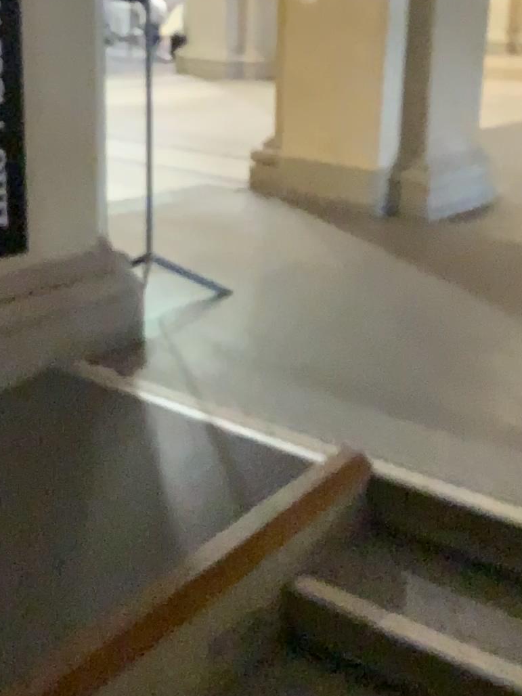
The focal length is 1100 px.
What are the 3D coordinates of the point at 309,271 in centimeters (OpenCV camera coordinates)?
(18, -29, 411)

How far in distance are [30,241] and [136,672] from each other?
1.45 meters

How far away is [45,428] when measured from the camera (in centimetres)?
281

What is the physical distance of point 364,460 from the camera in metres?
2.59

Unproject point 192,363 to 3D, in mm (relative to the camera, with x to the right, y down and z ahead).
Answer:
(-197, 42, 3190)

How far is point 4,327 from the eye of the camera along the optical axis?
2.98m

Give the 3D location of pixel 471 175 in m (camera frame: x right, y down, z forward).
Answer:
(0.94, -0.77, 4.81)

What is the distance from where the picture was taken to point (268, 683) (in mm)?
2296

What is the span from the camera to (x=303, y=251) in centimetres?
437

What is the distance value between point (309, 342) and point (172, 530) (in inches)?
44.1

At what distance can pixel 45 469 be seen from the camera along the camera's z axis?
2625 mm

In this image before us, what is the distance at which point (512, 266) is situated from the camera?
429cm

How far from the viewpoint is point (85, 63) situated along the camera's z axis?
121 inches

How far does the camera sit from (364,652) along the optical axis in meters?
2.29
